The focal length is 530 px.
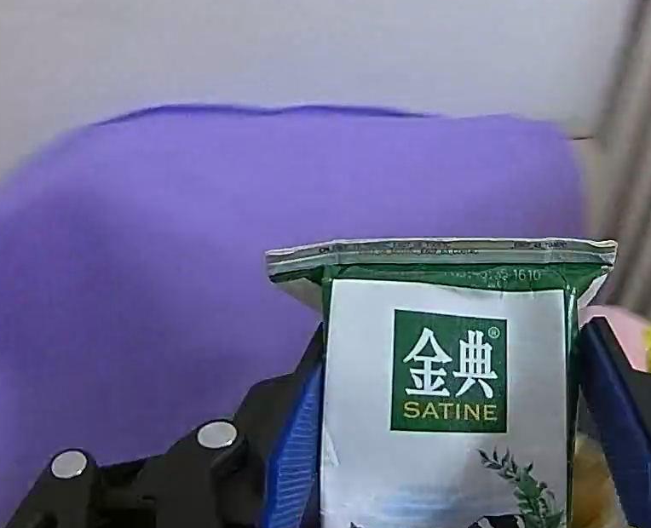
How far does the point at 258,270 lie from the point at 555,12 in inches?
30.08

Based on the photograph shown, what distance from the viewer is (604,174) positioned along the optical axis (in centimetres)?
154.2

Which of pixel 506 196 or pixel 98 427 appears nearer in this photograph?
pixel 98 427

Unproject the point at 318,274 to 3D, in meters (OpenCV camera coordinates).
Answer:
(-0.002, 0.002, 0.111)

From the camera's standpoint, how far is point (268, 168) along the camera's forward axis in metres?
0.335

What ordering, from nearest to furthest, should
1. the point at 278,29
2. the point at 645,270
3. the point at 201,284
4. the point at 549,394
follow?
the point at 549,394 → the point at 201,284 → the point at 278,29 → the point at 645,270

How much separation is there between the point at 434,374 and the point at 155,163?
0.732 ft

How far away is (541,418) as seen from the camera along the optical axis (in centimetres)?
9.4

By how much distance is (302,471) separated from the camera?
0.091 meters

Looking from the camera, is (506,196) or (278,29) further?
(506,196)

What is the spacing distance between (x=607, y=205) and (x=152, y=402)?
5.509 ft

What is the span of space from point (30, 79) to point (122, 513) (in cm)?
22.7

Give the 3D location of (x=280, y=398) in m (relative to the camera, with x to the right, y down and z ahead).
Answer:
(-0.009, 0.025, 0.096)

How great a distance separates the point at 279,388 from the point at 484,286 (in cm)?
4.6

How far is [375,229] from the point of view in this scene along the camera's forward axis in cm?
39.2

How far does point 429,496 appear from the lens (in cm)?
9.3

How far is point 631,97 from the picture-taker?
143.0 cm

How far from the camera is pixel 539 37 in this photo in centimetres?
74.3

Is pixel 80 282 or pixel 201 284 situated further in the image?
pixel 201 284

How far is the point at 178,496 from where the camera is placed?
73 mm

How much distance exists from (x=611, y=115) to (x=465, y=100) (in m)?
1.169

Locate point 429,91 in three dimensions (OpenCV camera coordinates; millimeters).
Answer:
(113, -196, 560)

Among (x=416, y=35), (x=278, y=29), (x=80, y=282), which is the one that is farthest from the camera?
(x=416, y=35)
